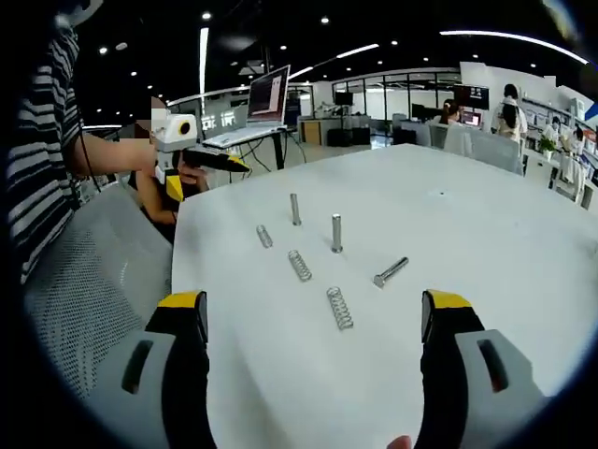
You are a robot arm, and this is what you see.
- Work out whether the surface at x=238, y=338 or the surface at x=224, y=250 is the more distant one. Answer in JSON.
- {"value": "surface at x=224, y=250"}
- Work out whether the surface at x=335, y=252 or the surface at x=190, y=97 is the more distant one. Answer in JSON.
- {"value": "surface at x=190, y=97"}
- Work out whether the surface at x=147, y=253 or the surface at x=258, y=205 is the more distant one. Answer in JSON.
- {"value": "surface at x=258, y=205"}
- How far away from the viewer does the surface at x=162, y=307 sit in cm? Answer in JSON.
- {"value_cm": 7.2}
